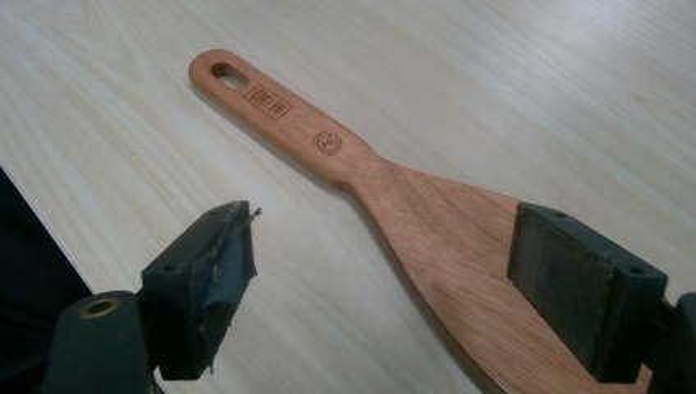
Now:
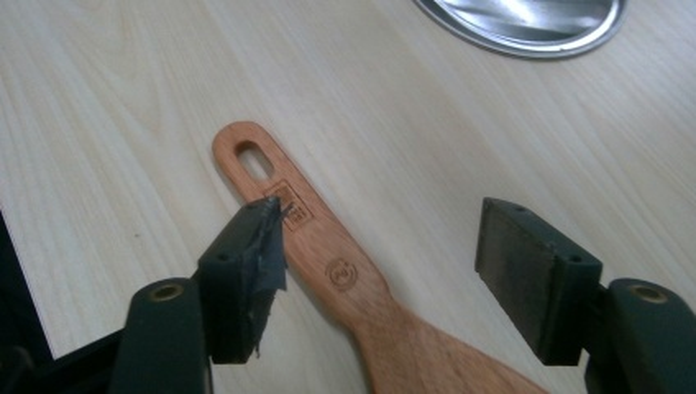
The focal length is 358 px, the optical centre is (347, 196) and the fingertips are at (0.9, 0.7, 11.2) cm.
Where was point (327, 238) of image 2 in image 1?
[308, 119]
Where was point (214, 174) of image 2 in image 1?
[194, 98]
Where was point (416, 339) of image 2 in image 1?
[404, 181]
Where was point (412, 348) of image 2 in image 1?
[404, 189]
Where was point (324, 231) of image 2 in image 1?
[303, 115]
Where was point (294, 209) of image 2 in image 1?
[273, 104]
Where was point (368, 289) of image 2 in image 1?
[353, 150]
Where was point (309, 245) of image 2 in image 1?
[293, 127]
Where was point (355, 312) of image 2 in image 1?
[346, 168]
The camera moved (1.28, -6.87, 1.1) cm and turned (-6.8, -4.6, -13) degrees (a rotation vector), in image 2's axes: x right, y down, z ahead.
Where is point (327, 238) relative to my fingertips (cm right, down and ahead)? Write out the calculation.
In image 1: (308, 119)
Lens distortion: small
Without the rotation = (308, 119) rotated by (6.8, 4.6, 13) degrees = (360, 70)
Shift in y = 70 - 238 = -168 px
Pixels from centre = 70 - 196 = -126 px
Depth = (focal length · move down - pixels from centre · move ahead) / shift = (358 · (-6.87) - (-126) · 1.1) / (-168) = (-2459.46 - (-138.6)) / (-168) = -2320.86 / (-168) = 13.8 cm
Right of the camera = (x - centre x) · depth / focal length = (327 - 347) · 13.8 / 358 = -0.8 cm
Down from the camera = (y - centre y) · depth / focal length = (238 - 196) · 13.8 / 358 = 1.6 cm
From the fingertips = (right, down, depth) - fingertips = (-0.8, 1.6, 13.8) - (0.9, 0.7, 11.2) = (-1.7, 0.9, 2.6) cm
Between the fingers? no
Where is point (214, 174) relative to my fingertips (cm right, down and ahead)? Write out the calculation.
In image 1: (194, 98)
Lens distortion: small
Without the rotation = (194, 98) rotated by (6.8, 4.6, 13) degrees = (252, 25)
Shift in y = 25 - 174 = -149 px
Pixels from centre = 25 - 196 = -171 px
Depth = (focal length · move down - pixels from centre · move ahead) / shift = (358 · (-6.87) - (-171) · 1.1) / (-149) = (-2459.46 - (-188.1)) / (-149) = -2271.36 / (-149) = 15.2 cm
Right of the camera = (x - centre x) · depth / focal length = (214 - 347) · 15.2 / 358 = -5.6 cm
Down from the camera = (y - centre y) · depth / focal length = (174 - 196) · 15.2 / 358 = -0.9 cm
From the fingertips = (right, down, depth) - fingertips = (-5.6, -0.9, 15.2) - (0.9, 0.7, 11.2) = (-6.5, -1.6, 4.0) cm
Between the fingers? no
